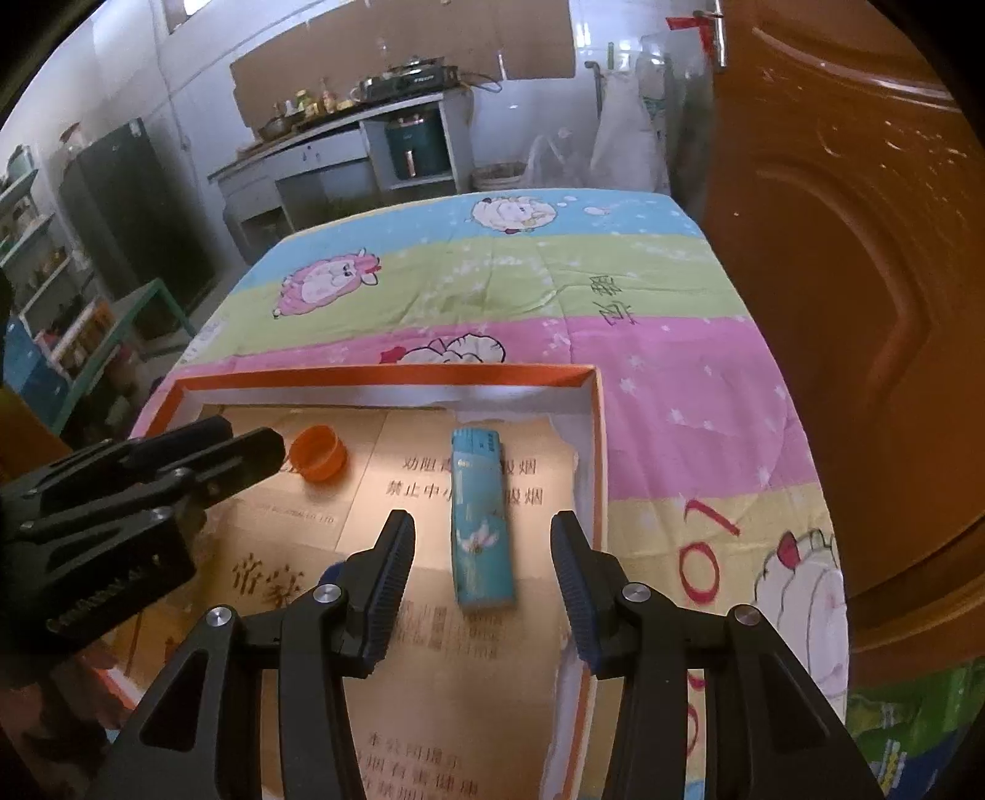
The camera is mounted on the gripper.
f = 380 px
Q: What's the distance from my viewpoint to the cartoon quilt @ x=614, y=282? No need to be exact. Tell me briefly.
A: It's roughly 10 inches from the lens.
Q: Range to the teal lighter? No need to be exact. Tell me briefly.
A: 6 inches.
